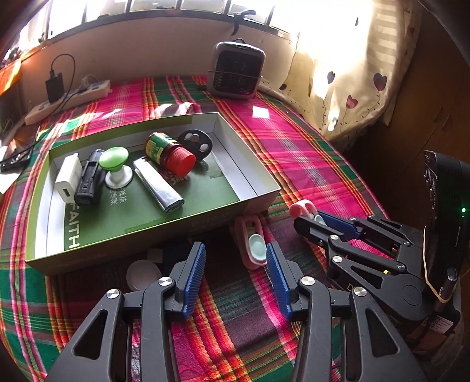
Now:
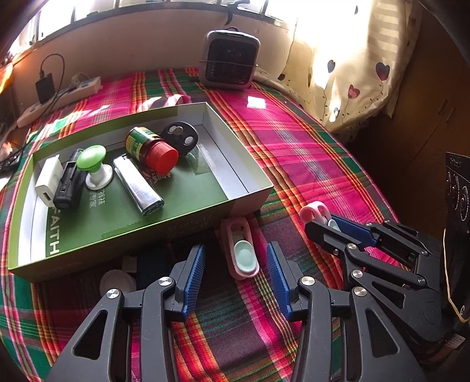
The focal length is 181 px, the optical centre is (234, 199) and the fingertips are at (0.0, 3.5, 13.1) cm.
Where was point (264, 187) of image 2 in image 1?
[272, 189]
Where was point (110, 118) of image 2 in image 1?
[125, 122]
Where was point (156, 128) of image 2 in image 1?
[173, 134]
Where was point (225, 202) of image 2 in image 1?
[237, 202]
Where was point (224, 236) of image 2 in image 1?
[238, 232]
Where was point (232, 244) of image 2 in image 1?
[246, 238]
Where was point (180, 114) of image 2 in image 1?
[194, 122]
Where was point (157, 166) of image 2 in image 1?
[177, 169]
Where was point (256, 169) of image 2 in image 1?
[265, 174]
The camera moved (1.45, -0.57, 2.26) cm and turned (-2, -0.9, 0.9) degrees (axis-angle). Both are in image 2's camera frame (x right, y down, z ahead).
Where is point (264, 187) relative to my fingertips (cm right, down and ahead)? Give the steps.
Match in image 1: (272, 189)
Lens distortion: small
With the camera's turn undone = (272, 189) rotated by (2, 0.9, -0.9) degrees = (275, 182)
Shift in x = 275 − 264 = 11 px
Pixels from centre = 275 − 234 = 41 px
Depth = (focal length × move right − pixels from centre × move ahead) / shift = (181 × 1.45 − 41 × 2.26) / 11 = (262.45 − 92.66) / 11 = 169.79 / 11 = 15.4 cm
Right of the camera = (x − centre x) × depth / focal length = (264 − 234) × 15.4 / 181 = 2.6 cm
Down from the camera = (y − centre y) × depth / focal length = (187 − 199) × 15.4 / 181 = -1.0 cm
Offset = (right, down, depth) − fingertips = (2.6, -1.0, 15.4) − (0.0, 3.5, 13.1) = (2.6, -4.5, 2.3) cm
Between the fingers? no
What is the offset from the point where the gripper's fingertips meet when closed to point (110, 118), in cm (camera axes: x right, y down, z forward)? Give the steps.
Match in image 1: (125, 122)
Lens distortion: too large to triangulate
Depth ≈ 21.3 cm
Right of the camera ≈ -19.3 cm
Down from the camera ≈ -12.7 cm
Offset = (right, down, depth) − fingertips = (-19.3, -12.7, 21.3) − (0.0, 3.5, 13.1) = (-19.3, -16.2, 8.2) cm
Between the fingers? no
